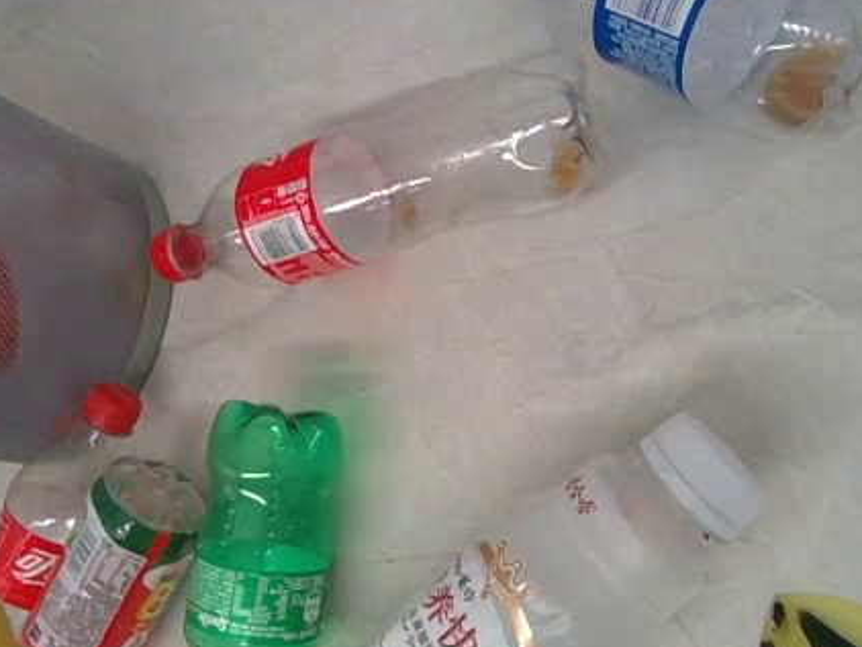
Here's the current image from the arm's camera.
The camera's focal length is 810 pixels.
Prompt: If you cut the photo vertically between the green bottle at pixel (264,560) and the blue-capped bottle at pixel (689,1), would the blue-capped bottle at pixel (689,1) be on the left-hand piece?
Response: no

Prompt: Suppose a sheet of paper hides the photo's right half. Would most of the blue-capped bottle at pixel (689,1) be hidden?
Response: yes

